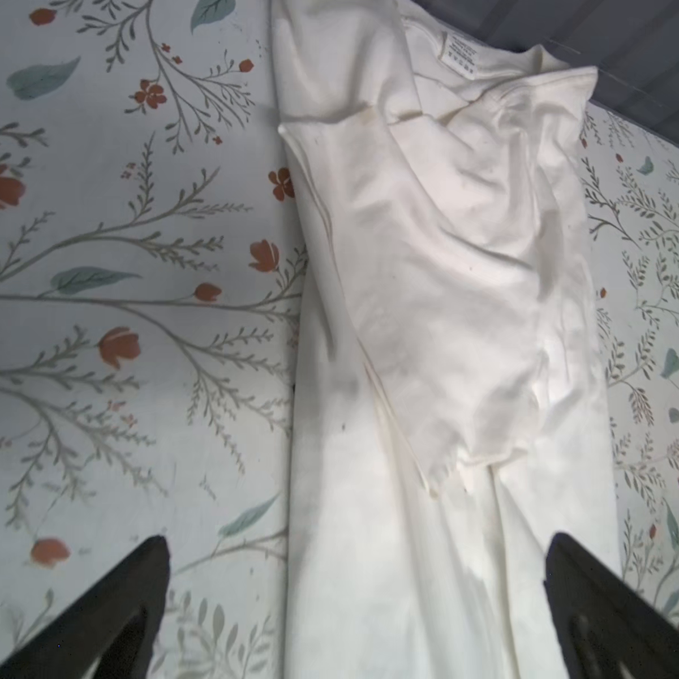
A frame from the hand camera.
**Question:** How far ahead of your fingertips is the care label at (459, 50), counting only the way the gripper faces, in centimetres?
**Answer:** The care label at (459, 50) is 26.4 cm ahead.

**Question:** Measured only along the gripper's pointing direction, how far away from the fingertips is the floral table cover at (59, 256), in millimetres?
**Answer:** Approximately 95 mm.

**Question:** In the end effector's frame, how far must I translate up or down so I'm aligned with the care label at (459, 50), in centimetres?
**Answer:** You'd move 13.8 cm up.

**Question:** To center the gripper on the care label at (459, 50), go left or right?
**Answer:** Right, no doubt.

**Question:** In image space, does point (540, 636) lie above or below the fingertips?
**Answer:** Point (540, 636) appears below the fingertips in the image.

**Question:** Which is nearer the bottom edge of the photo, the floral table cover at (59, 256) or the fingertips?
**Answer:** The fingertips are closer to the bottom edge than the floral table cover at (59, 256).

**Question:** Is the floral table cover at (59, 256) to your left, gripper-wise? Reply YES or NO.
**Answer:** YES

